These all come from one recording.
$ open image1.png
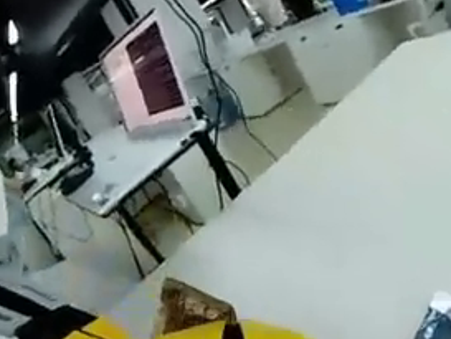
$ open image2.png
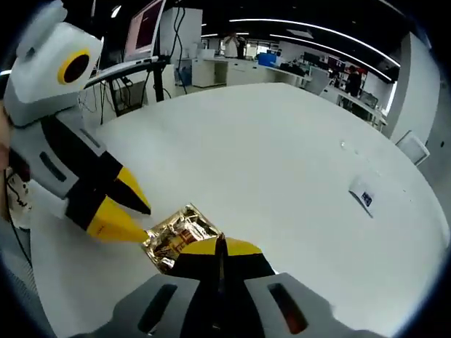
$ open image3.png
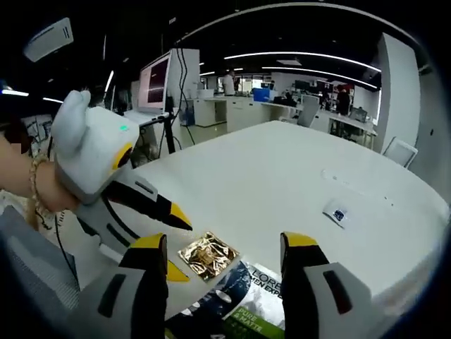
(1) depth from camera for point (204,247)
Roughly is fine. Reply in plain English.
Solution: The estimated depth of point (204,247) from the camera is 20 cm.
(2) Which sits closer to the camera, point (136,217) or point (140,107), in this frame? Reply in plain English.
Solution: Between point (136,217) and point (140,107), the one more in the foreground is point (136,217).
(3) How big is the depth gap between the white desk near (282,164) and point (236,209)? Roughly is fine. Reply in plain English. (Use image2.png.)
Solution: The additional distance from the camera to the white desk near (282,164), beyond point (236,209), is 6 cm.
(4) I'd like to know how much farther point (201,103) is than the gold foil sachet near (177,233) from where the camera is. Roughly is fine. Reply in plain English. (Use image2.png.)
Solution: Taking the gold foil sachet near (177,233) as the reference, point (201,103) is farther away by 25 cm.
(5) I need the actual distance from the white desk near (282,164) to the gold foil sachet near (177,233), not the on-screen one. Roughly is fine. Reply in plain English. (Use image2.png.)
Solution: The 3D distance between the white desk near (282,164) and the gold foil sachet near (177,233) comes to 16 cm.
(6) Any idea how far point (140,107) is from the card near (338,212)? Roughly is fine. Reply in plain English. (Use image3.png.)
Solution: Taking depth into account, point (140,107) and the card near (338,212) are 88 cm apart.
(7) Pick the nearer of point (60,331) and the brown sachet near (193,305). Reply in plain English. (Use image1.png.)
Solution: Measured from the camera, the closer of point (60,331) and the brown sachet near (193,305) is the brown sachet near (193,305).
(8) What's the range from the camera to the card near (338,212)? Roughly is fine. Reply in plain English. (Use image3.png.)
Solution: The card near (338,212) is at a depth of 23 cm.
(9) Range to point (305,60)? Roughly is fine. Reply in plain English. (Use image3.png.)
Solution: The picture puts point (305,60) at a depth of 362 cm.
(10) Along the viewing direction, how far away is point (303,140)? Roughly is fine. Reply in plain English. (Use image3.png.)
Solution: Relative to the camera, point (303,140) sits at a depth of 62 cm.
